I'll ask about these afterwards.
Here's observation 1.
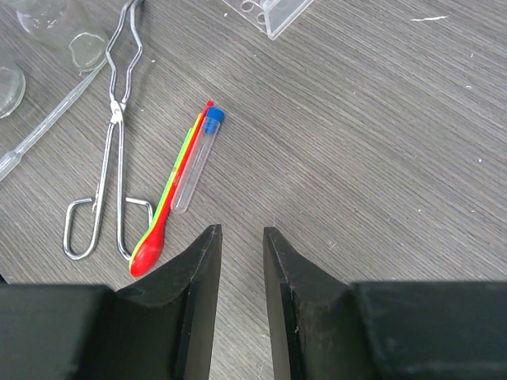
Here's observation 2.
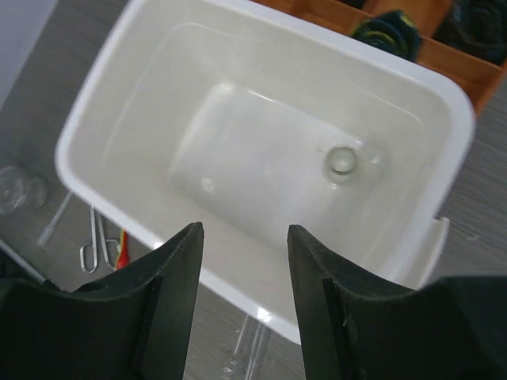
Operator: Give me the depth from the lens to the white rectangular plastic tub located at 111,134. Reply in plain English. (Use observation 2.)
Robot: 35.1 cm from the camera.
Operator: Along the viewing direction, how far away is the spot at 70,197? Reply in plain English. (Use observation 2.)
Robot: The spot at 70,197 sits about 52.0 cm away.
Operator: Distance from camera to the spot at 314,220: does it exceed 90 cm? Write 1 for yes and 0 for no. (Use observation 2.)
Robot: 0
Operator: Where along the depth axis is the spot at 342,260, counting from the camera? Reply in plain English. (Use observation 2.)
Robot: Estimated at 9.6 cm.
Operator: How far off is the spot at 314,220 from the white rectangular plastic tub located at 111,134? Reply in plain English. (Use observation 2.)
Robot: My estimate is 27.1 cm.
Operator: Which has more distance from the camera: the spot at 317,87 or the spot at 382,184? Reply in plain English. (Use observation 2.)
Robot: That's the spot at 382,184.
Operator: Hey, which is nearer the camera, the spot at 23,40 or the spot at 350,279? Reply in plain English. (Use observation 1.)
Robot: The spot at 350,279 is closer.
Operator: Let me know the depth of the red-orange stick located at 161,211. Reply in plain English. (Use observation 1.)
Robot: It's roughly 24.0 cm from the lens.
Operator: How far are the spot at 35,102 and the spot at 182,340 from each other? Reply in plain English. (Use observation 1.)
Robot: Around 30.9 cm.
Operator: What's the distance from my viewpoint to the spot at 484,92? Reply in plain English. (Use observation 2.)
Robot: The depth is 35.1 cm.
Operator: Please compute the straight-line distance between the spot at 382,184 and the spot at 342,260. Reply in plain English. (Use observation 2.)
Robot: My estimate is 33.1 cm.
